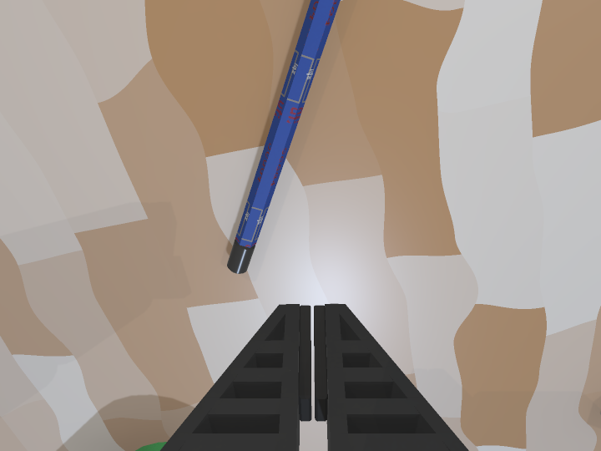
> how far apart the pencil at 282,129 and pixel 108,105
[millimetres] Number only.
64
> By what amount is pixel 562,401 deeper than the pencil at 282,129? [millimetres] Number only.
92
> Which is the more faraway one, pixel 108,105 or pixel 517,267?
pixel 517,267
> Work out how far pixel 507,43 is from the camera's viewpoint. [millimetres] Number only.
172
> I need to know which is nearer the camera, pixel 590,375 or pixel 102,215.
pixel 102,215
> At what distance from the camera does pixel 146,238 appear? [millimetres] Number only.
213
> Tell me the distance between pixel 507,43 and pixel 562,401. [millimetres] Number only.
199
